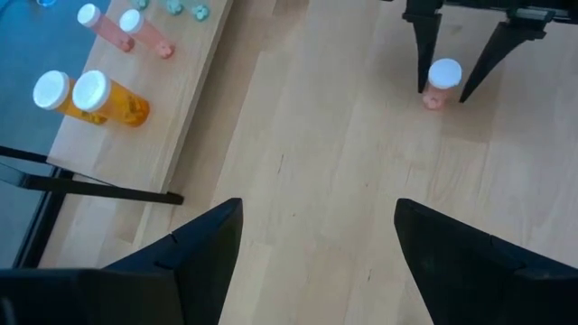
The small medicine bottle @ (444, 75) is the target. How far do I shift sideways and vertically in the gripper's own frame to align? Right: 4.9 inches, up: 1.7 inches.
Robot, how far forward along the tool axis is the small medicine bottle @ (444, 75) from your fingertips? 6.8 inches.
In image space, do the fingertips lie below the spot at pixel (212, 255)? No.
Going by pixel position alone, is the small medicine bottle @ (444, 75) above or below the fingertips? Above.
